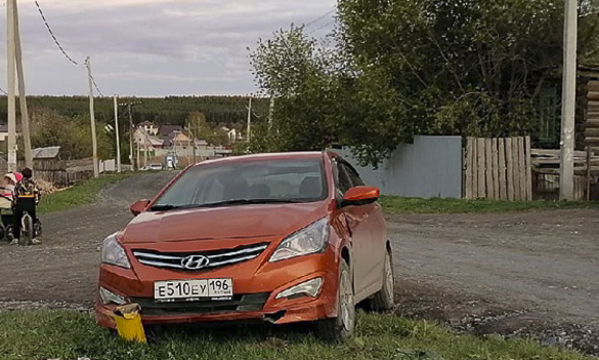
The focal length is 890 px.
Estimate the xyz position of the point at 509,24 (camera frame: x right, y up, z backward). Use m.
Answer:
(5.57, 4.19, -24.53)

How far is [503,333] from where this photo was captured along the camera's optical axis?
294 inches

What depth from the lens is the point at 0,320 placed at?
7.74m

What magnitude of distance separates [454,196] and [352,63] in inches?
229

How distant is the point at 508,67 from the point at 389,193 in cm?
516

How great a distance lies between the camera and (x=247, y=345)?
617 cm

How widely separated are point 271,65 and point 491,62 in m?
14.0

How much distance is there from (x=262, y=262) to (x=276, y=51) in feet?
109

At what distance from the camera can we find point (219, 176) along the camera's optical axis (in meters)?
7.69

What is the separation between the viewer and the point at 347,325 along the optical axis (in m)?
6.62

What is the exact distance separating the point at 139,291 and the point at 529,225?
1280 cm

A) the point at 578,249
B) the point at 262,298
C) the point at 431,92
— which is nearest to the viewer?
the point at 262,298

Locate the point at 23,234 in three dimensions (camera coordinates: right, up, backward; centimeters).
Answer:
(-513, -102, -1608)

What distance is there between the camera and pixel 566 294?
29.9 ft

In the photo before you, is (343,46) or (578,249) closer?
(578,249)

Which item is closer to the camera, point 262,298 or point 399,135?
point 262,298

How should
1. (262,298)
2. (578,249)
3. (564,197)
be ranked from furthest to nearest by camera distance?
1. (564,197)
2. (578,249)
3. (262,298)

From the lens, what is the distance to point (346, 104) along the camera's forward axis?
2704 cm

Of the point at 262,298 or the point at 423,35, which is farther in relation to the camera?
the point at 423,35

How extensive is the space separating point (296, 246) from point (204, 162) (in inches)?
77.4

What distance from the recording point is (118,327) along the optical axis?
6.23 metres

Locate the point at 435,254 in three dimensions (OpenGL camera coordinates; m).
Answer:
(1.85, -1.02, -12.63)

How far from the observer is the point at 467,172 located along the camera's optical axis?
24.2m
